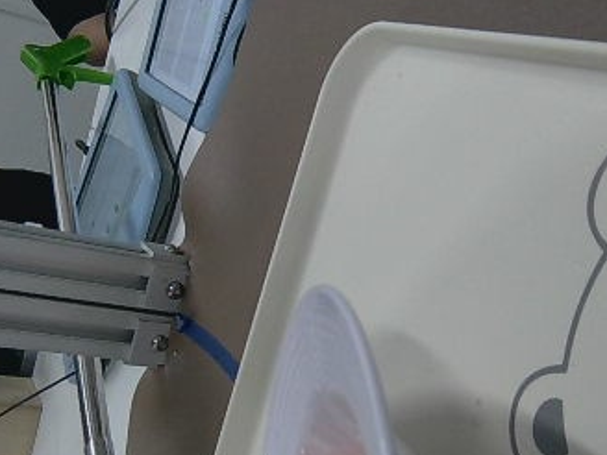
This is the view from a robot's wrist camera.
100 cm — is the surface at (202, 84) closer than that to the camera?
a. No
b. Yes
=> b
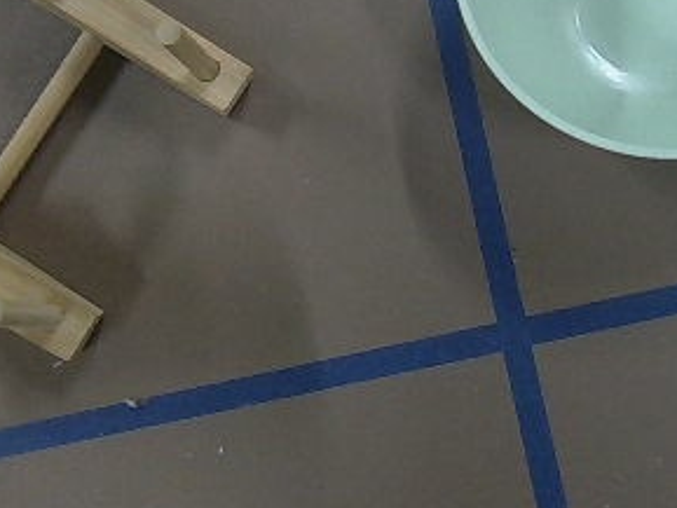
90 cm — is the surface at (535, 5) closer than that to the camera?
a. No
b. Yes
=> b
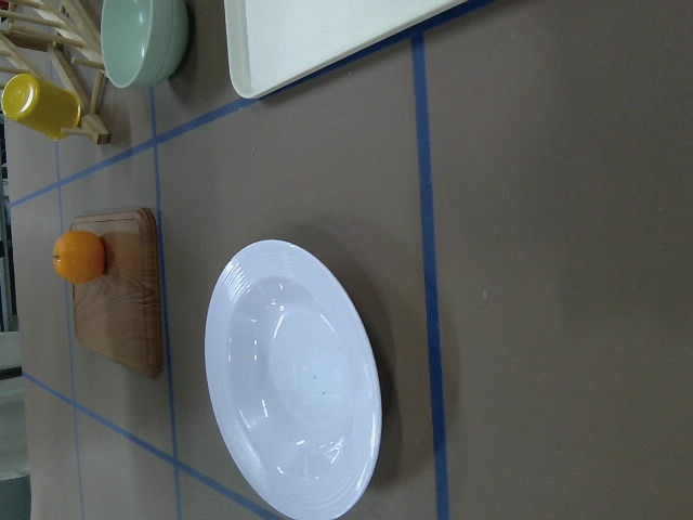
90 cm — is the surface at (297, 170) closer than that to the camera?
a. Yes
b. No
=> a
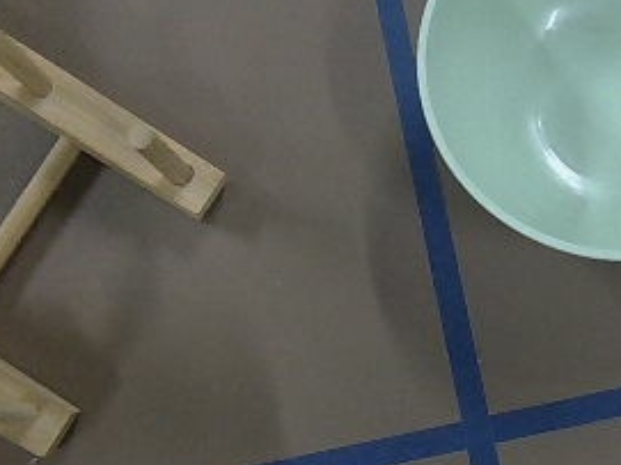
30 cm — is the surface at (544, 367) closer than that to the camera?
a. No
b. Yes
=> a
